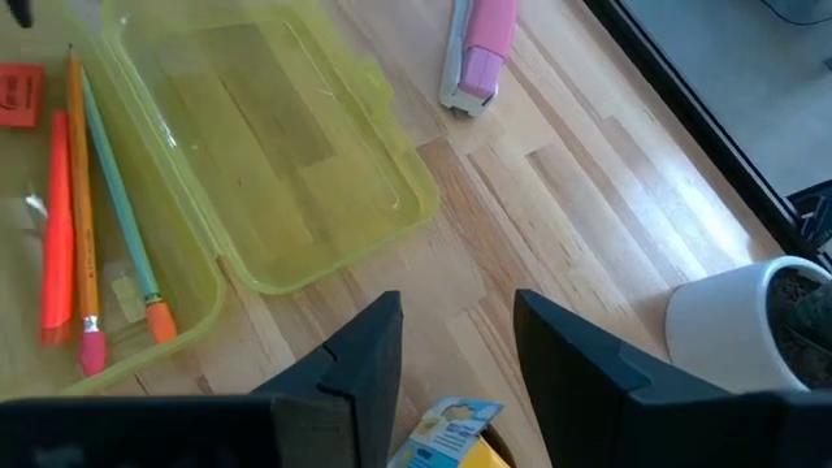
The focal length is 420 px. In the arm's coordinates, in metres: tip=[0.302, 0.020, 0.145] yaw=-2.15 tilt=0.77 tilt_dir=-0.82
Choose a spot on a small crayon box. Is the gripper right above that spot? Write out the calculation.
Small crayon box: at (21, 76)
Going straight down, the gripper lands at: (380, 361)
Error right in the picture ≈ -0.225 m
Error up in the picture ≈ 0.156 m
Picture right, in the arm's axes = (cos(yaw), sin(yaw)) = (cos(-2.15), sin(-2.15)) = (-0.547, -0.837)
Picture up, in the arm's axes = (-sin(yaw), cos(yaw)) = (0.837, -0.547)
Move = error right · picture right + error up · picture up = -0.225 · (-0.547, -0.837) + 0.156 · (0.837, -0.547) = (0.254, 0.103) m
Target = tip + move = (0.302, 0.020) + (0.254, 0.103) = (0.556, 0.123) m
Distance to move = √(0.254² + 0.103²) = 0.274 m
Lined up (within 0.02 m)? 0.274 ≥ 0.02, so no
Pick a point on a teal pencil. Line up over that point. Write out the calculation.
Teal pencil: at (160, 320)
Going straight down, the gripper lands at: (380, 361)
Error right in the picture ≈ -0.121 m
Error up in the picture ≈ 0.017 m
Picture right, in the arm's axes = (cos(yaw), sin(yaw)) = (cos(-2.15), sin(-2.15)) = (-0.547, -0.837)
Picture up, in the arm's axes = (-sin(yaw), cos(yaw)) = (0.837, -0.547)
Move = error right · picture right + error up · picture up = -0.121 · (-0.547, -0.837) + 0.017 · (0.837, -0.547) = (0.080, 0.092) m
Target = tip + move = (0.302, 0.020) + (0.080, 0.092) = (0.382, 0.112) m
Distance to move = √(0.080² + 0.092²) = 0.122 m
Lined up already (within 0.02 m)? 0.122 ≥ 0.02, so no
